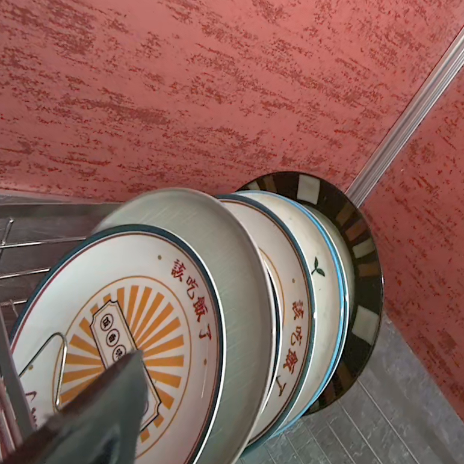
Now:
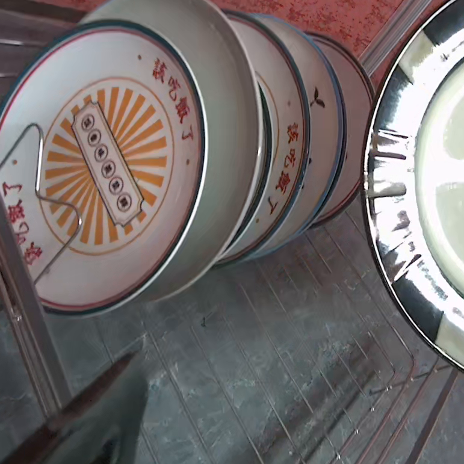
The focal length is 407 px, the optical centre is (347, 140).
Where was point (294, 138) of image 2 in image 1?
[300, 315]
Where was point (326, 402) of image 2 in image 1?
out of view
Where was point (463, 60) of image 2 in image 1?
moved
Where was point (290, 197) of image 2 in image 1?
[300, 377]
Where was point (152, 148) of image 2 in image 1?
[170, 348]
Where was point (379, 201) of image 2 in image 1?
moved
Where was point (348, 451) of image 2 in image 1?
out of view
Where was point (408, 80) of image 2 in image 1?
moved
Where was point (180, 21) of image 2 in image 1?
[197, 222]
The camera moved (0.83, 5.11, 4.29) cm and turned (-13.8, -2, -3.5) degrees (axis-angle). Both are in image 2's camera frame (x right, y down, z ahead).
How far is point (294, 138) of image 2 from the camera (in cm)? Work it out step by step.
Same point in image 1: (300, 315)
Lens distortion: small, but non-square pixels can throw off triangulation
Depth by eye ≈ 30.6 cm
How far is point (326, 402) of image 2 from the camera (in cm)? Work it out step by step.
Same point in image 1: out of view, so can't triangulate
Depth by eye ≈ 37.8 cm
